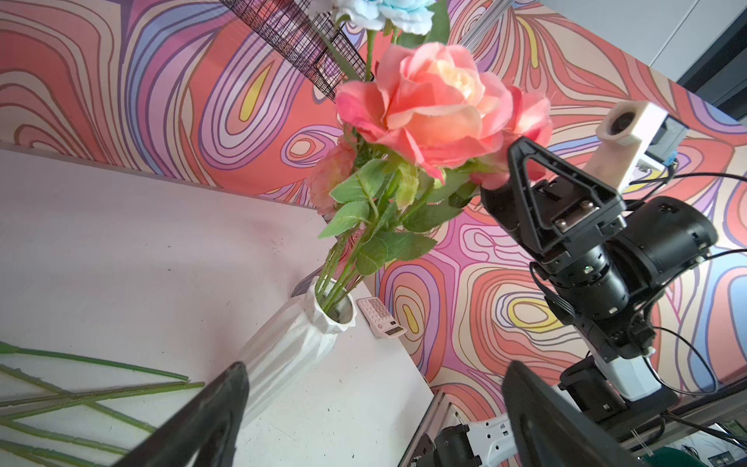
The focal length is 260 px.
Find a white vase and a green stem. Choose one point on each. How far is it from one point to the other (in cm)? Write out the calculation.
White vase: at (297, 336), depth ≈ 29.6 cm
Green stem: at (138, 368), depth ≈ 33.3 cm
Offset across the image ≈ 22.0 cm
Depth offset = 33.3 - 29.6 = 3.7 cm
Straight-line distance = √(offset across the image² + depth offset²) = √(22.0² + 3.7²) = 22.3 cm
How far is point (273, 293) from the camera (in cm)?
57.9
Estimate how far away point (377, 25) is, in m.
0.14
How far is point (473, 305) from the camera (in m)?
0.79
